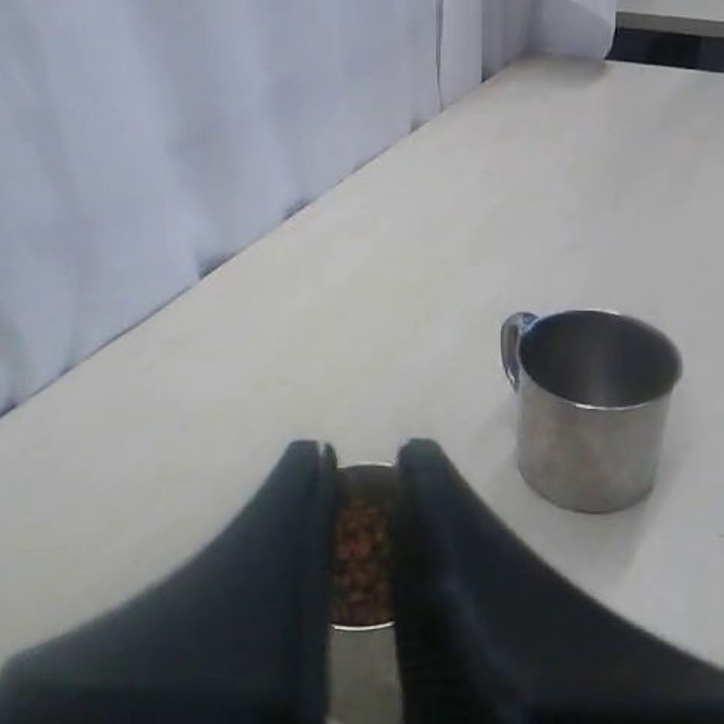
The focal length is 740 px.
### wondering how long the mug at pixel (593, 376) is
(in cm)
11.0 cm

### Measure the width of the mug at pixel (593, 376) from the image. (in cm)
7.2 cm

### Find the depth of the mug at pixel (593, 376). (in cm)
42.9 cm

